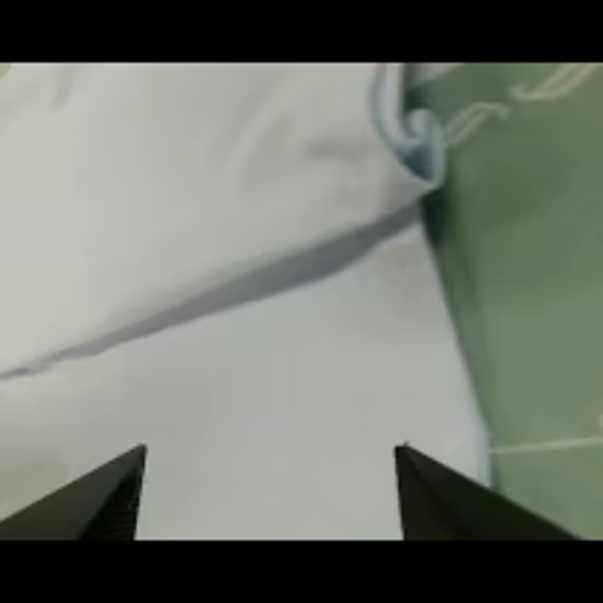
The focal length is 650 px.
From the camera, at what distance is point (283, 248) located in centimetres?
29.4

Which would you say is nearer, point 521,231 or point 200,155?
point 521,231

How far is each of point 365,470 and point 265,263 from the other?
0.10m

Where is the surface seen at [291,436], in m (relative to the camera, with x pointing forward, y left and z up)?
(0.311, 0.005, -0.065)

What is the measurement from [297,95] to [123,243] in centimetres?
14.5

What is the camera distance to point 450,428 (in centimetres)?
25.5

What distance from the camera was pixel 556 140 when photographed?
21.2cm

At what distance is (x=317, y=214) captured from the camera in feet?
0.91

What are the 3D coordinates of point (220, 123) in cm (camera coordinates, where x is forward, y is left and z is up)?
(30.4, 3.8, 8.2)

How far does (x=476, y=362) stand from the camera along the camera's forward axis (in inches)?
9.58

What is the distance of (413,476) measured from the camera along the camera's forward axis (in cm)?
17.7

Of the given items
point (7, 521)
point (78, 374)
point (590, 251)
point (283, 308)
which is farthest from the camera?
point (78, 374)

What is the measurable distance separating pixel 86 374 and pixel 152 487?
0.285 ft

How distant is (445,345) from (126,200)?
19.9cm

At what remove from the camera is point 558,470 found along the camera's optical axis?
9.05 inches

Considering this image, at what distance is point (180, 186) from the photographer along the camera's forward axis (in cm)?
32.9

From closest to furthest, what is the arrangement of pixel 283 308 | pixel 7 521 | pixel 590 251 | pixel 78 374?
1. pixel 7 521
2. pixel 590 251
3. pixel 283 308
4. pixel 78 374

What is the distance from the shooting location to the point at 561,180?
213mm

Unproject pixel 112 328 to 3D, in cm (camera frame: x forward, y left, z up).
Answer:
(39.1, 11.5, -1.6)

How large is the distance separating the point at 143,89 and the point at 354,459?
0.691ft

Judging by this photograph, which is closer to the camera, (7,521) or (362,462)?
(7,521)

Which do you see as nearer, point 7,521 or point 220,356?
point 7,521

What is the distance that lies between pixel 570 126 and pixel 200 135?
0.555 feet
